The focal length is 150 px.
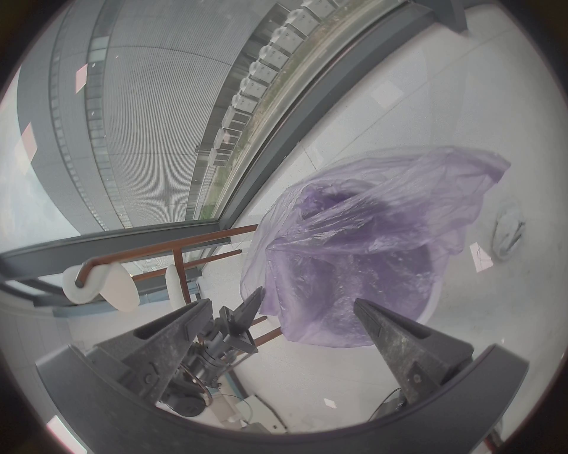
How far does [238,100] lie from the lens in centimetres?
35.0

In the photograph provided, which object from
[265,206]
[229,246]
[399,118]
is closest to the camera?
[399,118]

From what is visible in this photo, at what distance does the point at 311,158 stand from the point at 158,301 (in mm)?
3152

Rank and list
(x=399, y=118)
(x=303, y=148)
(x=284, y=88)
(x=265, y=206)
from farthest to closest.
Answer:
(x=265, y=206)
(x=303, y=148)
(x=284, y=88)
(x=399, y=118)

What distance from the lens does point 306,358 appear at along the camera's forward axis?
605 mm

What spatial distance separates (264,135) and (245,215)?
43.8 centimetres

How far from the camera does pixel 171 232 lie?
0.779 meters

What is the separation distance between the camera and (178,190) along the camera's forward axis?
58.9cm

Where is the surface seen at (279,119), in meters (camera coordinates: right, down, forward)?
(-0.012, -0.362, 0.451)

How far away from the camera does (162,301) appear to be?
209.9cm

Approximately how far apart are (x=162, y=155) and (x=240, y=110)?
1.008ft

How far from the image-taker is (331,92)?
333 millimetres

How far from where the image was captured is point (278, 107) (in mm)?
406

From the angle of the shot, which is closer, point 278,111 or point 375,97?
point 375,97

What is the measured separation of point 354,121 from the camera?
0.346 metres

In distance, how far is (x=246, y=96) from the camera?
34.4cm

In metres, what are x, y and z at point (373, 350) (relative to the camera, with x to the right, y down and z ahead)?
(0.292, 0.398, 0.365)

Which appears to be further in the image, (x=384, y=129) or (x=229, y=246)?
(x=229, y=246)

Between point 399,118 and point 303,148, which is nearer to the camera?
point 399,118

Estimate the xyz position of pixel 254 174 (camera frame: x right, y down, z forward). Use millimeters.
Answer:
(-122, -222, 622)

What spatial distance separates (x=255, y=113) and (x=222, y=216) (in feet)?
2.159

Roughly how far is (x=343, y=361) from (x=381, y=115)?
809mm

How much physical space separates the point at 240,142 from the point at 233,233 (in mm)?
334
